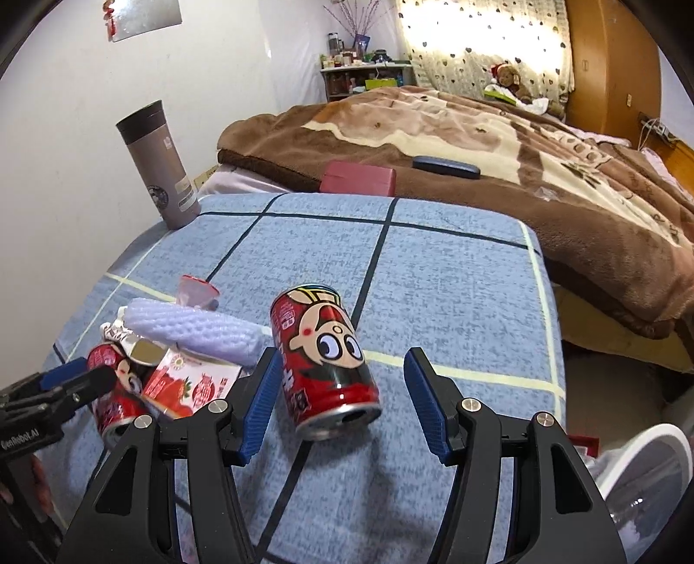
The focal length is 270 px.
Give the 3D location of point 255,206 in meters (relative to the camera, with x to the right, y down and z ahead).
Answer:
(-0.117, -0.113, 0.347)

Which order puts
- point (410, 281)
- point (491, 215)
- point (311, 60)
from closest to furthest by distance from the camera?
point (410, 281) < point (491, 215) < point (311, 60)

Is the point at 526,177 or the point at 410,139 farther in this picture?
the point at 410,139

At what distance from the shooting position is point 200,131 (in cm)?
103.8

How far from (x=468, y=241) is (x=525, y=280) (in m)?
0.071

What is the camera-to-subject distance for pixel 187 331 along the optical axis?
165mm

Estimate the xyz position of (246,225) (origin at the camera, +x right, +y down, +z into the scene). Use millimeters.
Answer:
(-119, -79, 319)

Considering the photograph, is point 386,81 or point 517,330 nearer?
point 517,330

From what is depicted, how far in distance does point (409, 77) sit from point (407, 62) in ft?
0.553

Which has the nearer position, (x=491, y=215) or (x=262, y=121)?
(x=491, y=215)

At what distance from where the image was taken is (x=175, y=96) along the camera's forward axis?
0.816m

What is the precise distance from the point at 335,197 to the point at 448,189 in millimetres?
223

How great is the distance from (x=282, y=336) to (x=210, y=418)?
0.083m

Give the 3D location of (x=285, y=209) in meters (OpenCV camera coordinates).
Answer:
(-0.069, -0.101, 0.328)

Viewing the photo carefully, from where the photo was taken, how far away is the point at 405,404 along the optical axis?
0.501ft

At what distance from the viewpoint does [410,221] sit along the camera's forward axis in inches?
10.96

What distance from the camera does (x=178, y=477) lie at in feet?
0.412

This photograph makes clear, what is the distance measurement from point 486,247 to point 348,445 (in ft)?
0.712

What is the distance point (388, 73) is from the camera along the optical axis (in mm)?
1606

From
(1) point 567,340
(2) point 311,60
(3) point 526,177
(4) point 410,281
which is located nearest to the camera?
(4) point 410,281

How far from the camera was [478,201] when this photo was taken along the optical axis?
1.295 ft

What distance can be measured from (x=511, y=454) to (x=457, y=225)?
0.813 ft

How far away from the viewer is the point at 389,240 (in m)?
0.262
